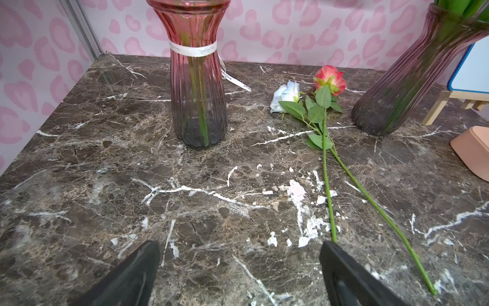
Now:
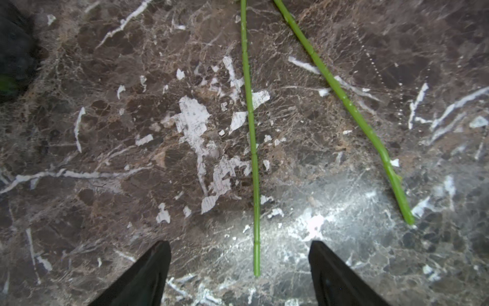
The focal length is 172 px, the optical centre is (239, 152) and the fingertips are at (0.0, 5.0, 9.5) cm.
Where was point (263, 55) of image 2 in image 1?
[332, 175]
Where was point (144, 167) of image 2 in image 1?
[265, 206]
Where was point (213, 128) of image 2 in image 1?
[307, 199]
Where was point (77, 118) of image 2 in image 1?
[232, 169]
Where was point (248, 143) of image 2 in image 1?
[327, 213]
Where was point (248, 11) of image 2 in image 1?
[324, 157]
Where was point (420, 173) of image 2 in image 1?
[428, 262]
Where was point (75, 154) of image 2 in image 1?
[224, 186]
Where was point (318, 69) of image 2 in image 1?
[360, 190]
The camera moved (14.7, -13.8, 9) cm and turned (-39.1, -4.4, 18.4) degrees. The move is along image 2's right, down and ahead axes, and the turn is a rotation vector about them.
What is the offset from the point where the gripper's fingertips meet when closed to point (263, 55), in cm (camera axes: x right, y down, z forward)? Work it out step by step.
In image 1: (332, 175)
Lens distortion: small
Without the rotation = (332, 175) rotated by (39.1, 4.4, -18.4) degrees = (356, -1)
Disparity in x = 356 - 263 = 93 px
Pixels from centre = 356 - 239 = 117 px
Depth = (focal length * move right - pixels from centre * move ahead) / disparity = (172 * 14.7 - 117 * 9) / 93 = (2528.4 - 1053) / 93 = 1475.4 / 93 = 15.9 cm
Right of the camera ~ 2.3 cm
Down from the camera ~ -8.4 cm
From the fingertips = (right, down, depth) - fingertips = (2.3, -8.4, 15.9) - (0.0, 5.0, 9.5) = (2.3, -13.4, 6.4) cm
Between the fingers? no
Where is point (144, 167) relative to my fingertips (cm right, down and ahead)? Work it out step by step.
In image 1: (265, 206)
Lens distortion: small
Without the rotation = (265, 206) rotated by (39.1, 4.4, -18.4) degrees = (277, 71)
Disparity in x = 277 - 144 = 133 px
Pixels from centre = 277 - 239 = 38 px
Depth = (focal length * move right - pixels from centre * move ahead) / disparity = (172 * 14.7 - 38 * 9) / 133 = (2528.4 - 342) / 133 = 2186.4 / 133 = 16.4 cm
Right of the camera = (x - centre x) * depth / focal length = (144 - 239) * 16.4 / 172 = -9.1 cm
Down from the camera = (y - centre y) * depth / focal length = (167 - 152) * 16.4 / 172 = 1.4 cm
From the fingertips = (right, down, depth) - fingertips = (-9.1, 1.4, 16.4) - (0.0, 5.0, 9.5) = (-9.1, -3.6, 6.9) cm
Between the fingers? no
